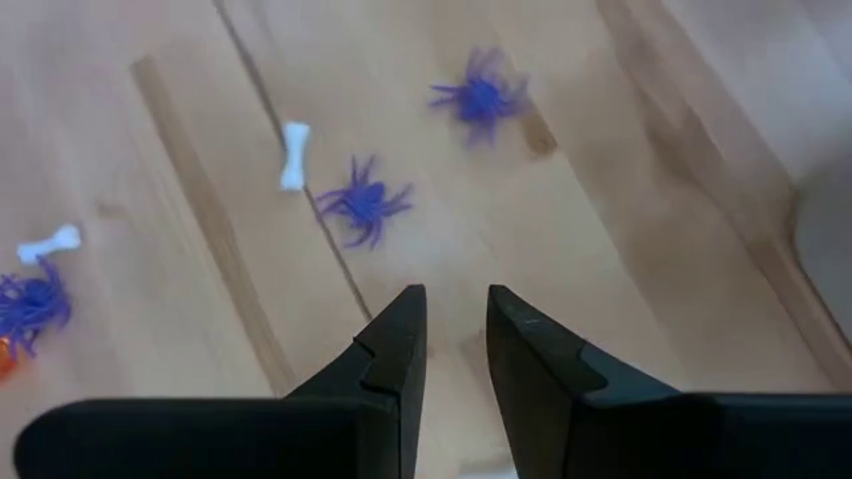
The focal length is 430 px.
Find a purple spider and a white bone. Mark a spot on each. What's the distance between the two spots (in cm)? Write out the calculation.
Purple spider: pixel (360, 204), depth ~ 15.4 cm
White bone: pixel (297, 131), depth ~ 15.7 cm
Gap across the image ~ 3.6 cm
Depth gap = 15.7 - 15.4 = 0.3 cm
Distance = sqrt(gap across the image**2 + depth gap**2) = sqrt(3.6**2 + 0.3**2) = 3.6 cm
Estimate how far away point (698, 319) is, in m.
0.138
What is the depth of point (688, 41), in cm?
14.2
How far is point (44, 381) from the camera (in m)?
0.170
